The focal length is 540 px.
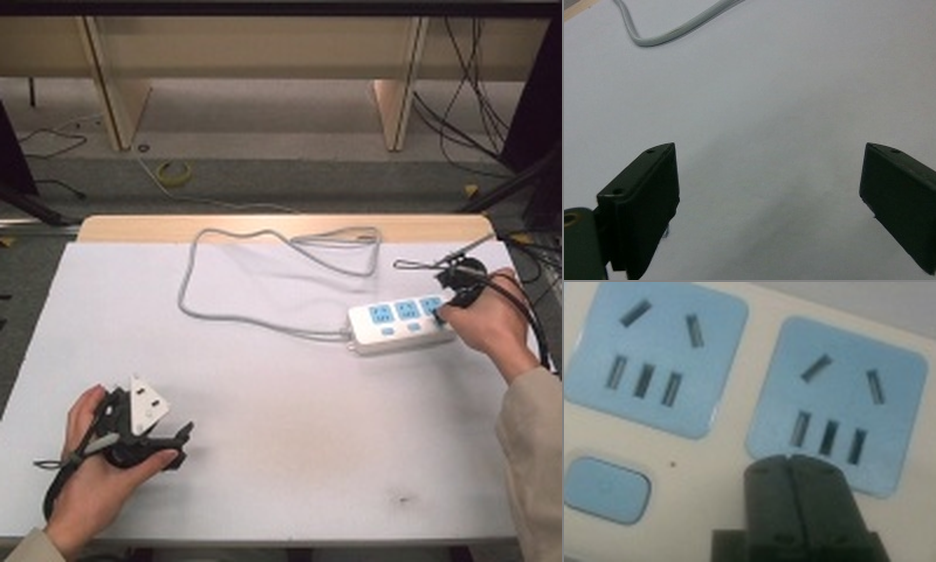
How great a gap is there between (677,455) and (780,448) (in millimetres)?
22

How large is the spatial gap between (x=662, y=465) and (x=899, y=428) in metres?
0.05

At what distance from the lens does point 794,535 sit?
77 millimetres

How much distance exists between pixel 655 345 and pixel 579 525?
0.138 feet

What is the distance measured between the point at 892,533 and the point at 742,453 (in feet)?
0.12

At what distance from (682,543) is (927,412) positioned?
0.06 metres

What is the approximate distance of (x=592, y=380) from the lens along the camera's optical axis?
0.388ft

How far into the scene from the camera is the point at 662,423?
0.12m

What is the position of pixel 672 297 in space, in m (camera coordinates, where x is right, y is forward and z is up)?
(-0.017, 0.124, 0.027)

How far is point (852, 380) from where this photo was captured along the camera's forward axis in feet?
0.40

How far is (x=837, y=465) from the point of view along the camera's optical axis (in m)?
0.12

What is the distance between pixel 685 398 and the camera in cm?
11.8

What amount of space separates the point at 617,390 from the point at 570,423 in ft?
0.04

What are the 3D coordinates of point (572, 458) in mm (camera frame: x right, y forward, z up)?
(-38, 114, -8)

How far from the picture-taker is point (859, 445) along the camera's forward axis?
4.65 inches

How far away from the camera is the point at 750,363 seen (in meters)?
0.12

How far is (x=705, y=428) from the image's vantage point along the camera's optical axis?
0.384 ft

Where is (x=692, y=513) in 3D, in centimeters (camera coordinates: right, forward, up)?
(-1.2, 11.3, -1.9)
